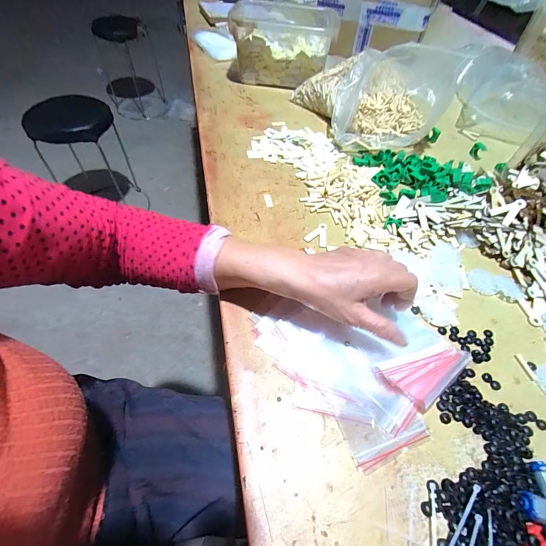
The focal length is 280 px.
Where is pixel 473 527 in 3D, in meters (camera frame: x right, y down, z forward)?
(0.159, 0.202, 0.220)

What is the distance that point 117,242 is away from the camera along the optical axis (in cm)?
30.2

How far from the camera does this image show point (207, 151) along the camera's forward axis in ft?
1.676

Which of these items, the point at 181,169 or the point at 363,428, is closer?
the point at 363,428

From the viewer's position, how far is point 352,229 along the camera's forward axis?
16.62 inches

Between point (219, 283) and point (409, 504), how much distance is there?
0.266 m

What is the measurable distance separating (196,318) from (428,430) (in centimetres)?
91.7

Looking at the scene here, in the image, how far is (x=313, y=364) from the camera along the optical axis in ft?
0.972

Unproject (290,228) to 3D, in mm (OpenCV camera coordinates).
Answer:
(26, -66, 417)

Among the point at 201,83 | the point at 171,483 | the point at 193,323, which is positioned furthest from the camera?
the point at 193,323

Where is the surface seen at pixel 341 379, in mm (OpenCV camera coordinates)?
(71, 111, 289)

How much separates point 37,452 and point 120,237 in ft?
0.638

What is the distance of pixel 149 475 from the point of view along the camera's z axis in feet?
1.015

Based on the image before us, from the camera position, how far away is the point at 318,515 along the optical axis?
0.225m

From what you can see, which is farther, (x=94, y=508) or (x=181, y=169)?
(x=181, y=169)

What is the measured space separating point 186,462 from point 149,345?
2.535 ft

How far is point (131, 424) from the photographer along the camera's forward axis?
0.336m

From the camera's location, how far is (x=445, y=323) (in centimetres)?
33.9

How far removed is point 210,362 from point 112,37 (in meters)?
1.642

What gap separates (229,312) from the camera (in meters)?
0.326

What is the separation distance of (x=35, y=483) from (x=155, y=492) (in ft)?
0.554

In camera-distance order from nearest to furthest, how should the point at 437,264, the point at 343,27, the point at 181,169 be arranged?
the point at 437,264 < the point at 343,27 < the point at 181,169

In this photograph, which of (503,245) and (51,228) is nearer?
(51,228)
